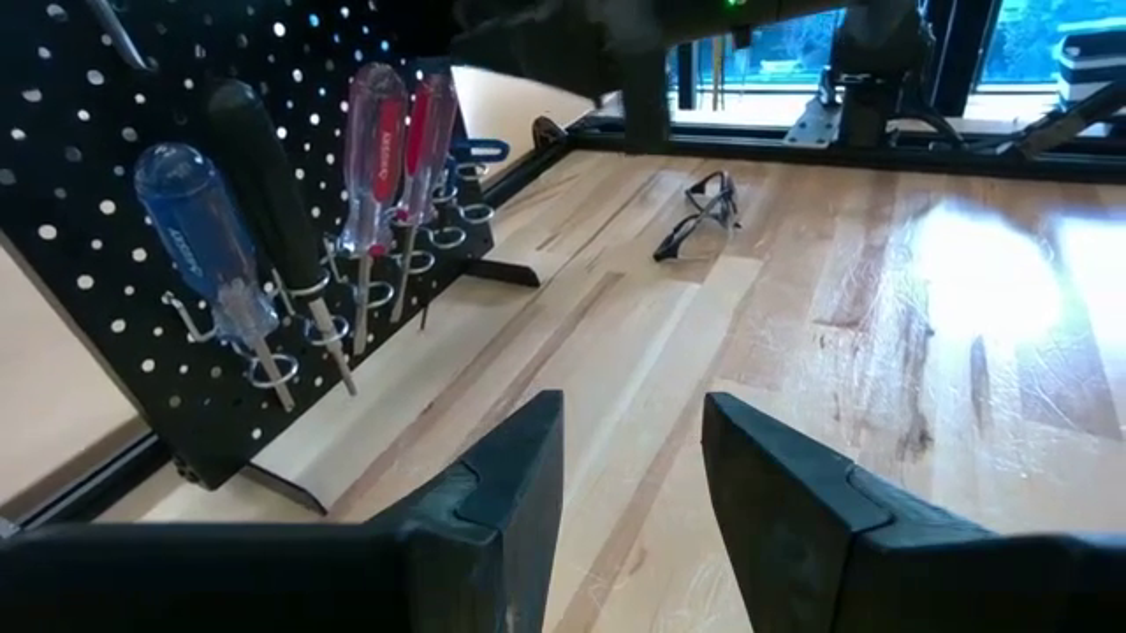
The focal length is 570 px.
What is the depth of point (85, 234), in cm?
26.3
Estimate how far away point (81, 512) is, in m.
0.356
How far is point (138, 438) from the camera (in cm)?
39.2
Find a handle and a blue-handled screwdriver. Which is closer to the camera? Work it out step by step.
Handle: pixel (252, 159), depth ≈ 26.5 cm
Blue-handled screwdriver: pixel (178, 181), depth ≈ 21.0 cm
Depths: 21.0 < 26.5
Closer to the camera: blue-handled screwdriver
